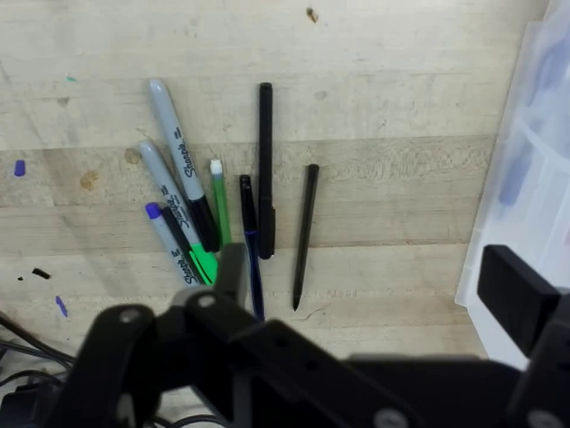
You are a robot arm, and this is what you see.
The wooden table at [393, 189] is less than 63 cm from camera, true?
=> Yes
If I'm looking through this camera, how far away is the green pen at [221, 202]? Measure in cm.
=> 31.7 cm
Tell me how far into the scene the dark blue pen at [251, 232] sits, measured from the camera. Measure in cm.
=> 32.8 cm
